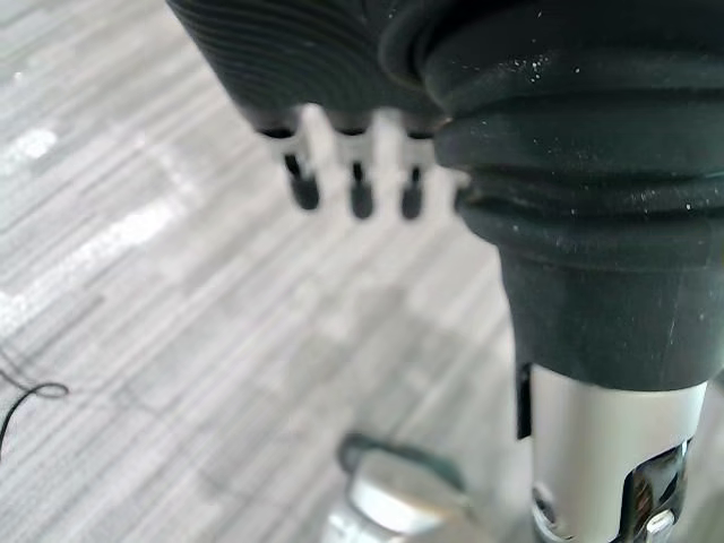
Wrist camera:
Q1. Work out how far the spot at (50, 138) is from the camera's viewpoint. Use cm.
A1. approximately 62.7 cm

Q2. Work out how far the spot at (316, 497) is from the camera's viewpoint. Use cm.
A2. approximately 47.6 cm

Q3. Work out how far the spot at (508, 114) is from the camera's viewpoint. Use cm.
A3. approximately 5.3 cm

Q4. Work out how far the spot at (411, 179) is from the camera's viewpoint. Use cm.
A4. approximately 16.4 cm

Q5. Work out how far the spot at (164, 186) is from the camera's viewpoint. Use cm.
A5. approximately 61.0 cm

Q6. Work out how far the spot at (359, 348) is from the camera's viewpoint. Use cm.
A6. approximately 54.3 cm

Q7. Give the depth of the spot at (432, 111) relative to the camera. Use cm.
A7. approximately 9.1 cm

Q8. The spot at (508, 114) to the spot at (50, 138), how far? Use cm.
A8. approximately 87.5 cm

